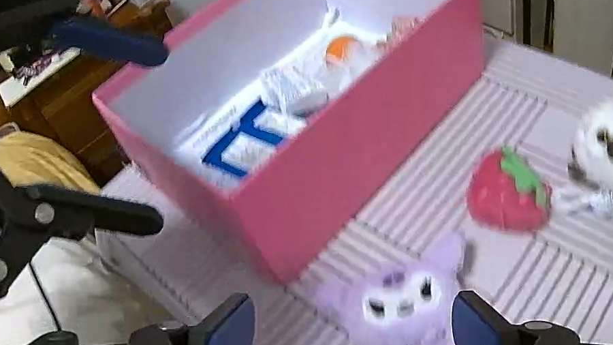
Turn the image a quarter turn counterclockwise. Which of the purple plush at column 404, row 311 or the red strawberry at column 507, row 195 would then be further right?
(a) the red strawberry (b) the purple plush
(b)
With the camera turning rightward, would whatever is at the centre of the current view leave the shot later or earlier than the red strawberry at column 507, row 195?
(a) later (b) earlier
(b)
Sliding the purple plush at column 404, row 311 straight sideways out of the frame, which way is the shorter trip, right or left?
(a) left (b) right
(b)
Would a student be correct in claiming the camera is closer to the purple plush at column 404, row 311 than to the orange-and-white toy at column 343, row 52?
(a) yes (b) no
(a)
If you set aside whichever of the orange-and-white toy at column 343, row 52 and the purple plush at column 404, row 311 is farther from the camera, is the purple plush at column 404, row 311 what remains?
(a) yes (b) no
(a)
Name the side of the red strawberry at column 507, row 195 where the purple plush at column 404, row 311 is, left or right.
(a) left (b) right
(a)
